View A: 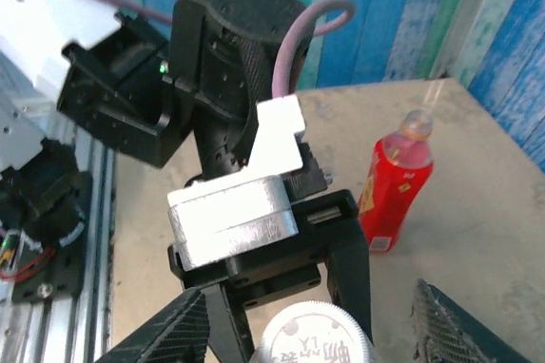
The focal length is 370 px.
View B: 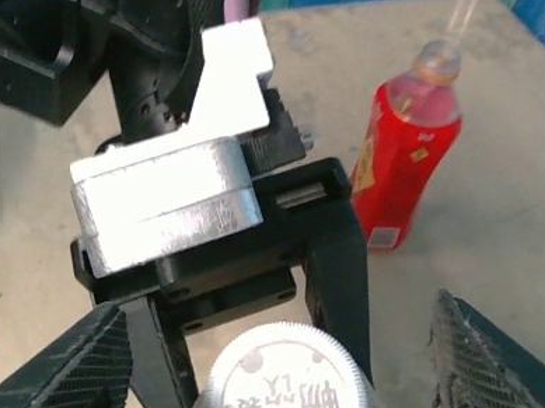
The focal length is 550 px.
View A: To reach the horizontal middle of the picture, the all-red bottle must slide left.
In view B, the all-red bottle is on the right.
